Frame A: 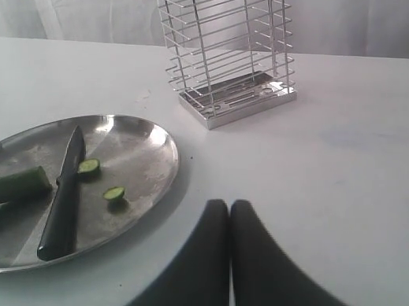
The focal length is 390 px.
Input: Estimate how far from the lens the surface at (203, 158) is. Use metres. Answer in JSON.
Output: {"value_m": 0.46}
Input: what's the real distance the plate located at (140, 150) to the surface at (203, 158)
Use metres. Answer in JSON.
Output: {"value_m": 0.08}
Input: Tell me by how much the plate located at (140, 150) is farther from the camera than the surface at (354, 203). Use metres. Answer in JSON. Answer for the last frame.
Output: {"value_m": 0.11}
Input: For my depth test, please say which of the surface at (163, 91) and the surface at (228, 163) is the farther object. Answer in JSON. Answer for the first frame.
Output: {"value": "surface at (163, 91)"}
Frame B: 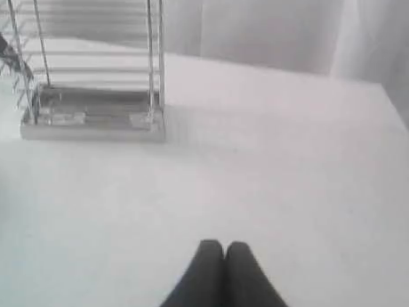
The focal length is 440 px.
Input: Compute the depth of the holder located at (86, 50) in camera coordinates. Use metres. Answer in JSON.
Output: {"value_m": 0.70}
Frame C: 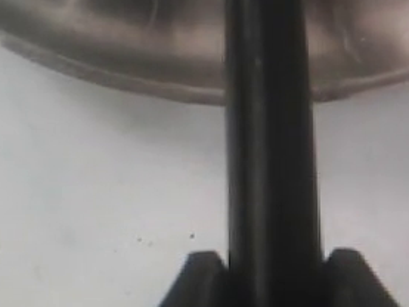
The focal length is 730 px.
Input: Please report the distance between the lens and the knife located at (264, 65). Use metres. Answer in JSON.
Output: {"value_m": 0.12}
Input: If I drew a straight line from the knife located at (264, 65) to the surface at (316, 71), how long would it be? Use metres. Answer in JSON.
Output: {"value_m": 0.05}
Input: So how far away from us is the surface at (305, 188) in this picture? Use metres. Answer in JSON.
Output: {"value_m": 0.11}
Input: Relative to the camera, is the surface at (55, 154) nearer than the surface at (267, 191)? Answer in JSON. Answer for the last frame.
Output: {"value": false}
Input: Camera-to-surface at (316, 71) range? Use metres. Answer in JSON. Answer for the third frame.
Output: {"value_m": 0.17}
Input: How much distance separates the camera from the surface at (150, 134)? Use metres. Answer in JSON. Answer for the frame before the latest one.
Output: {"value_m": 0.49}
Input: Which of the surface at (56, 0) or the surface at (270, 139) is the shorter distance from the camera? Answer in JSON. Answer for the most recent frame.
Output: {"value": "surface at (270, 139)"}
